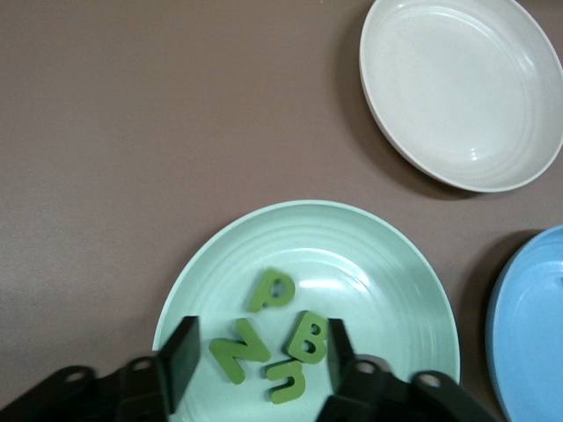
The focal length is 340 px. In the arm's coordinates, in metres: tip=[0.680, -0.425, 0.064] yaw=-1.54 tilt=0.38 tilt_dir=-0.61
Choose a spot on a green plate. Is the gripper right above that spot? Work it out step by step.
Green plate: at (356, 272)
Where the gripper would land: (248, 330)
Error right in the image ≈ 0.078 m
Error up in the image ≈ 0.037 m
Image right, in the arm's axes = (cos(yaw), sin(yaw)) = (cos(-1.54), sin(-1.54)) = (0.031, -1.000)
Image up, in the arm's axes = (-sin(yaw), cos(yaw)) = (1.000, 0.031)
Move = error right × image right + error up × image up = 0.078 × (0.031, -1.000) + 0.037 × (1.000, 0.031) = (0.039, -0.077) m
Target = tip + move = (0.680, -0.425) + (0.039, -0.077) = (0.719, -0.502) m
Length of the move = √(0.039² + (-0.077)²) = 0.086 m
Lined up (within 0.02 m)? 0.086 ≥ 0.02, so no
